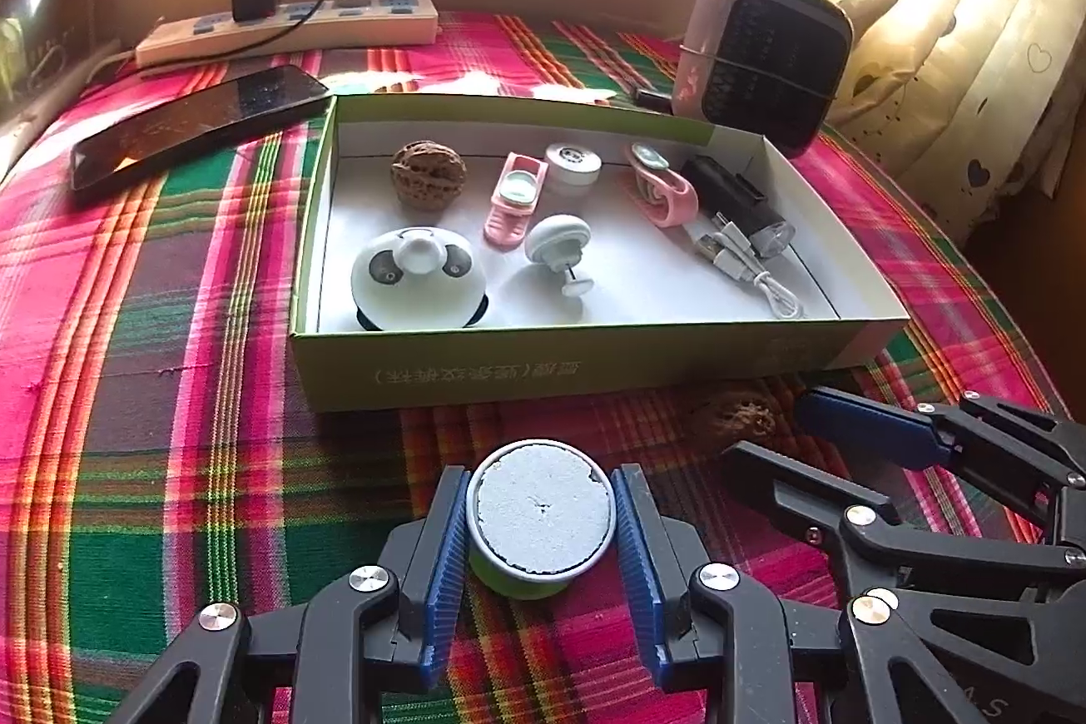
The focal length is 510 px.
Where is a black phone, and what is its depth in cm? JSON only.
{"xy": [200, 126], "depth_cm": 21.2}
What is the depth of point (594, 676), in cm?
11.3
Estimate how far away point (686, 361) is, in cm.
16.2
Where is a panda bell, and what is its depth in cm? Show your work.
Pixel: (416, 280)
Edges: (350, 282), (484, 275)
Apparent span = √((484 - 350)² + (282 - 275)²) = 134 px
Actual span ≈ 4.5 cm
Distance from the camera = focal length × actual span / apparent span = 510 × 4.5 / 134 = 17.1 cm
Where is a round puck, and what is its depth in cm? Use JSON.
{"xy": [541, 517], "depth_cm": 10.1}
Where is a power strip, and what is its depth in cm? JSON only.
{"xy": [353, 31], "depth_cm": 32.3}
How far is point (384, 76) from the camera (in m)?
0.296
